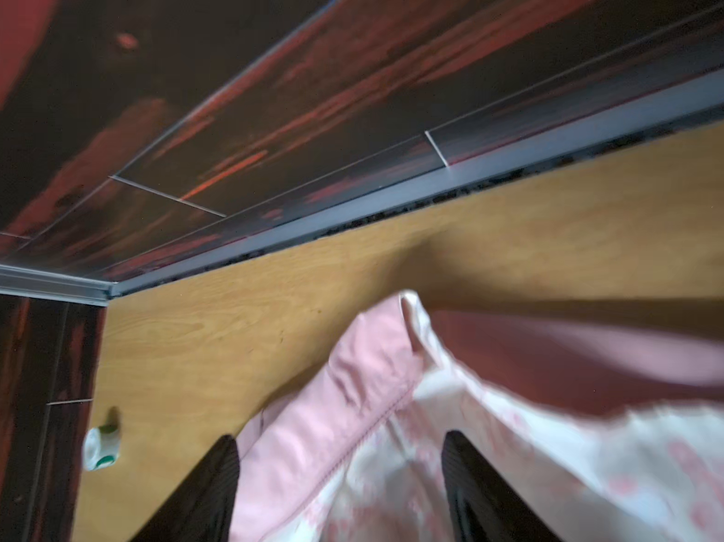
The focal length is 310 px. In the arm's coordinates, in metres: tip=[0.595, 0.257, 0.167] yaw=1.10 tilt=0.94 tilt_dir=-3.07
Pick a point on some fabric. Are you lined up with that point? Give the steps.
Fabric: pixel (652, 479)
Going straight down, the gripper lands at: (458, 408)
Offset right in the image ≈ 0.088 m
Offset up in the image ≈ -0.023 m
Image right, in the arm's axes = (cos(yaw), sin(yaw)) = (cos(1.10), sin(1.10)) = (0.454, 0.891)
Image up, in the arm's axes = (-sin(yaw), cos(yaw)) = (-0.891, 0.454)
Move = offset right × image right + offset up × image up = 0.088 × (0.454, 0.891) + (-0.023) × (-0.891, 0.454) = (0.060, 0.068) m
New position = tip + move = (0.595, 0.257) + (0.060, 0.068) = (0.655, 0.325) m
Length of the move = √(0.060² + 0.068²) = 0.091 m
Lined up (within 0.02 m)? 0.091 ≥ 0.02, so no
